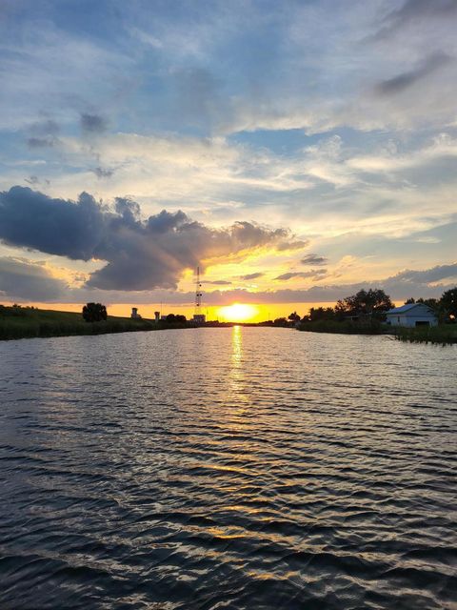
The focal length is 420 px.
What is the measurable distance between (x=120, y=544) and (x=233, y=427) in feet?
39.9

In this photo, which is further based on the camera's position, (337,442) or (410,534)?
(337,442)

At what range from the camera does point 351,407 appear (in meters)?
27.1

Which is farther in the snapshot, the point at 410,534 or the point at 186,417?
the point at 186,417

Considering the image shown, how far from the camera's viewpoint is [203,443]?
19516 millimetres

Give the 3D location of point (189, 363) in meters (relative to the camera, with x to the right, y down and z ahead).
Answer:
(-5.34, 8.11, 58.41)

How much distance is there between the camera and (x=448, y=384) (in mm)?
35312

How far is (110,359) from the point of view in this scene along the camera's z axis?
61625 mm

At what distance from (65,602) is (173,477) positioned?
6785mm

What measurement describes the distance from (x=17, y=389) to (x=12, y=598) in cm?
2972

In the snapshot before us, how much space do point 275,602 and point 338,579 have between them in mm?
1660

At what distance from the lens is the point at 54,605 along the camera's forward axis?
8.48 meters

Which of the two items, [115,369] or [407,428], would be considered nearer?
[407,428]

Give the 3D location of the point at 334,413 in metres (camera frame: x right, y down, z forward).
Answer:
(6.38, 6.49, 25.33)

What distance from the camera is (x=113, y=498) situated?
43.9ft

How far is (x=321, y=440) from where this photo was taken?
19562mm

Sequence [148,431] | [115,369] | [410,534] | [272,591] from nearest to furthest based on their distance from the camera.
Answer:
[272,591], [410,534], [148,431], [115,369]

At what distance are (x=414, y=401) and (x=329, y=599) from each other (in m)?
22.7

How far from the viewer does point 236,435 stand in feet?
68.7

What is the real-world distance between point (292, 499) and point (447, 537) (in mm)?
4323

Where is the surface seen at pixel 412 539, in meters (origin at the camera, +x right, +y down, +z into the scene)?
(4.73, 6.02, 10.81)

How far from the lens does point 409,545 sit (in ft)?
34.6

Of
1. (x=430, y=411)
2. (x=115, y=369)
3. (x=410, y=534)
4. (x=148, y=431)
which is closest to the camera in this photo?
(x=410, y=534)
